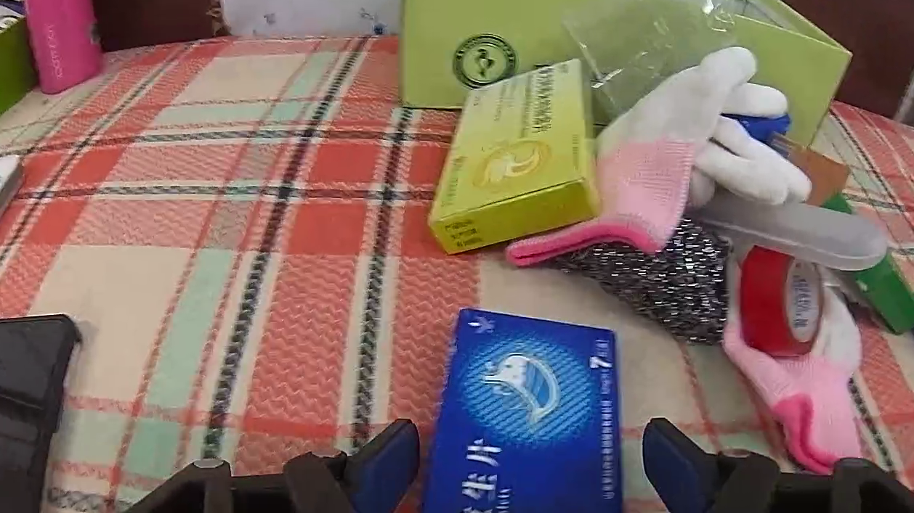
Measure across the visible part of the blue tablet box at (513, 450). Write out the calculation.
Real size ≈ 5.1 cm
Endpoints: (431, 450), (619, 450)
Apparent size = 619 - 431 = 188 px
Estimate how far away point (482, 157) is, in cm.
22.9
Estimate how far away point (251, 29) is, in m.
0.374
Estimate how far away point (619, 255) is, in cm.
19.9
